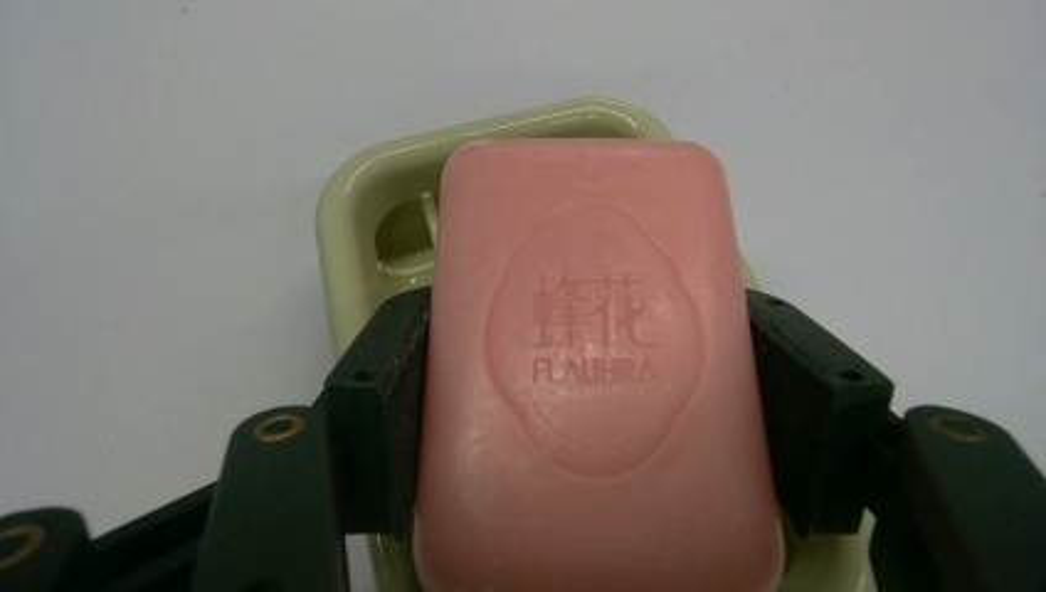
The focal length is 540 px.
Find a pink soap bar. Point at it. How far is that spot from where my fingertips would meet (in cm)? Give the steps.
Where the fingertips would meet: at (571, 326), depth ~ 11.2 cm
Pink soap bar: at (598, 484), depth ~ 7.2 cm
Ahead = object depth - fingertip depth = 7.2 - 11.2 = -4.0 cm
Right of the fingertips ~ 0.0 cm
Down from the fingertips ~ 1.9 cm
Straight-line distance = sqrt(ahead**2 + right**2 + down**2) = sqrt((-4.0)**2 + 0.0**2 + 1.9**2) = 4.4 cm
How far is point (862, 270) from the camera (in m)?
0.14
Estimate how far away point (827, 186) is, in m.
0.16
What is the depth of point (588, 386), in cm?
7.6
